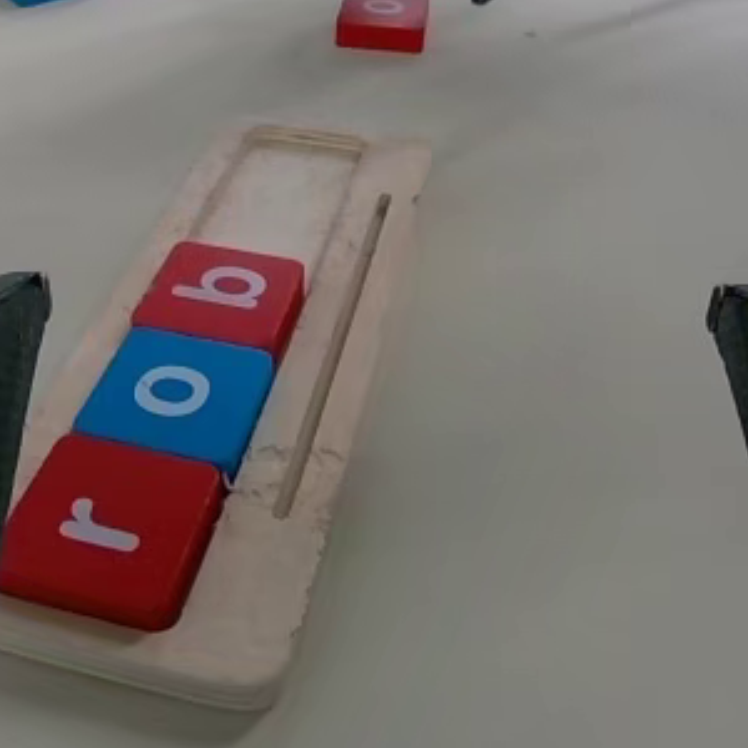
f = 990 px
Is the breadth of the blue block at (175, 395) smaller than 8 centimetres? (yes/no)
Yes
